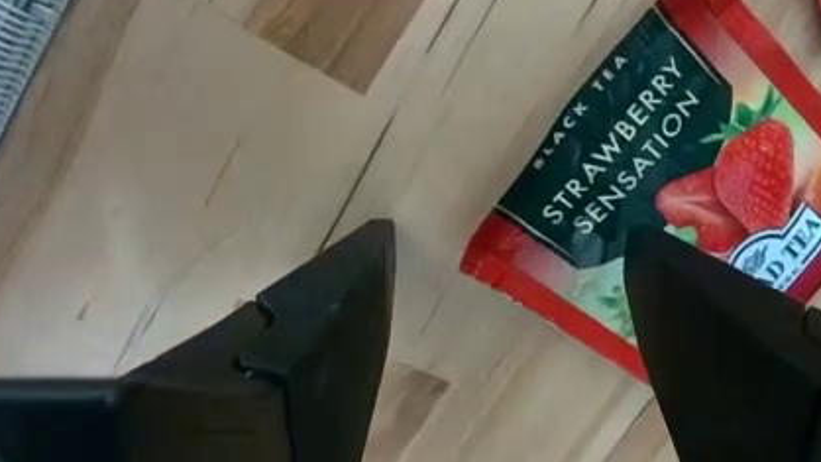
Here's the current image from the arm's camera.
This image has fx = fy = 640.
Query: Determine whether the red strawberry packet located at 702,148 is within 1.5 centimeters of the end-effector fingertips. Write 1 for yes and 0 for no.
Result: 0
